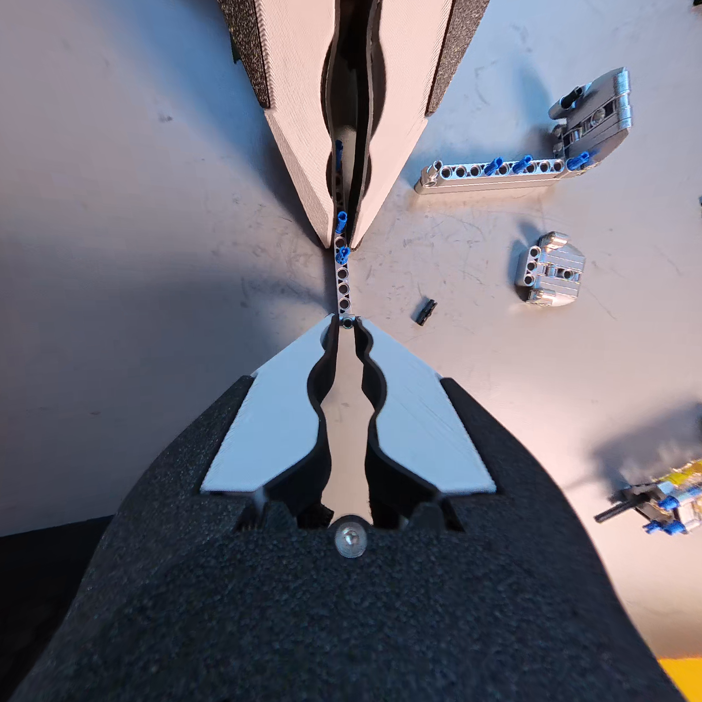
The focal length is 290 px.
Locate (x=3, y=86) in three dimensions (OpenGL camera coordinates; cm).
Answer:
(-16.4, 12.4, -13.9)

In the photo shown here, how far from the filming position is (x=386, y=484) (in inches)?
2.83

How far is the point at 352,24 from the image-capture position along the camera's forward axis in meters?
0.120

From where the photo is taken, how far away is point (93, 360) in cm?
15.3

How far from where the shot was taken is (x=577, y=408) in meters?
0.192

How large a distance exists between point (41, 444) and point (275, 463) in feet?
0.551

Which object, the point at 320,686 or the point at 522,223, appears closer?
the point at 320,686

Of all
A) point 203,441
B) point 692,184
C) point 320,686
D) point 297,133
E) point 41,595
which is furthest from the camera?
point 692,184

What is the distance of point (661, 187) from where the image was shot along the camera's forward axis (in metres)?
0.186

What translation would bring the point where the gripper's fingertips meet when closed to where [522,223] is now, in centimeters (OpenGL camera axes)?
(10.3, 6.2, -2.4)

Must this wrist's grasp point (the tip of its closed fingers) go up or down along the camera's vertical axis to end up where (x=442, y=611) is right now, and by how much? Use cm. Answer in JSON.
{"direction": "down", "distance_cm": 5.3}

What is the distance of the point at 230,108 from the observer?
152 mm

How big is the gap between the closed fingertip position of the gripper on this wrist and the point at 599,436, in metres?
0.185

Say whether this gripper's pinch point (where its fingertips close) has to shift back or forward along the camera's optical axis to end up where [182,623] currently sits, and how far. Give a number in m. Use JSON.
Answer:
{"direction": "back", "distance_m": 0.110}

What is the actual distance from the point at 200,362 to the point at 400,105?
0.150m

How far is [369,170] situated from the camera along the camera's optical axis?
0.128 m

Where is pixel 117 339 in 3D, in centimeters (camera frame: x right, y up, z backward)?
(-12.2, 0.6, -15.4)

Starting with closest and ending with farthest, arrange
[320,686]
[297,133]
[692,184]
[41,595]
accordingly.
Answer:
[320,686] → [297,133] → [41,595] → [692,184]

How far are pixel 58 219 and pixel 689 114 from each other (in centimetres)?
36.7

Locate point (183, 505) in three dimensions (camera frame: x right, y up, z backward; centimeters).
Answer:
(-3.4, -3.2, -6.1)

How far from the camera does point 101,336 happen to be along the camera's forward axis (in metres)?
0.153

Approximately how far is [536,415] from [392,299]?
12.0 cm

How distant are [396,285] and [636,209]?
161 millimetres

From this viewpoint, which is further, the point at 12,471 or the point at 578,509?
the point at 578,509

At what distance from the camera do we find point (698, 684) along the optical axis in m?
0.196

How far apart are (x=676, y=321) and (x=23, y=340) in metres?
0.384

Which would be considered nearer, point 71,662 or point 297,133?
point 71,662
